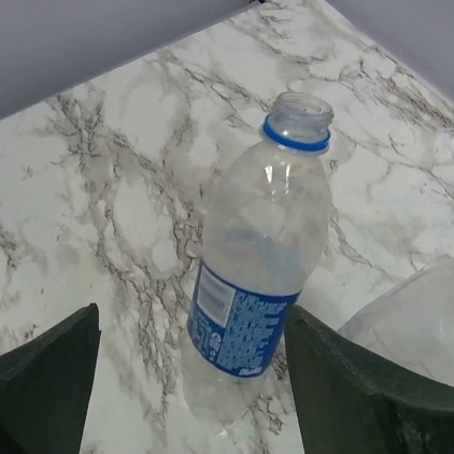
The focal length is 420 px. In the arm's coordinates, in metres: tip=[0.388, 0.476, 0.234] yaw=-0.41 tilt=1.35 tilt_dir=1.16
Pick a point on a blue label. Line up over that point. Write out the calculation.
Blue label: pixel (236, 325)
Where the gripper would land: (204, 408)
Error right in the image ≈ 0.022 m
Error up in the image ≈ 0.028 m
Image right, in the arm's axes = (cos(yaw), sin(yaw)) = (cos(-0.41), sin(-0.41)) = (0.917, -0.399)
Image up, in the arm's axes = (-sin(yaw), cos(yaw)) = (0.399, 0.917)
Move = error right * image right + error up * image up = 0.022 * (0.917, -0.399) + 0.028 * (0.399, 0.917) = (0.031, 0.017) m
Goal = tip + move = (0.388, 0.476) + (0.031, 0.017) = (0.419, 0.493) m
Distance to move = sqrt(0.031^2 + 0.017^2) = 0.035 m
Lined up already (within 0.02 m)? 0.035 >= 0.02, so no
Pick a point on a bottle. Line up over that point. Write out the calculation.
Bottle: pixel (269, 210)
Where the gripper would land: (204, 408)
Error right in the image ≈ 0.036 m
Error up in the image ≈ 0.063 m
Image right, in the arm's axes = (cos(yaw), sin(yaw)) = (cos(-0.41), sin(-0.41)) = (0.917, -0.399)
Image up, in the arm's axes = (-sin(yaw), cos(yaw)) = (0.399, 0.917)
Move = error right * image right + error up * image up = 0.036 * (0.917, -0.399) + 0.063 * (0.399, 0.917) = (0.058, 0.043) m
Goal = tip + move = (0.388, 0.476) + (0.058, 0.043) = (0.446, 0.519) m
Distance to move = sqrt(0.058^2 + 0.043^2) = 0.072 m
Lined up already (within 0.02 m)? 0.072 >= 0.02, so no
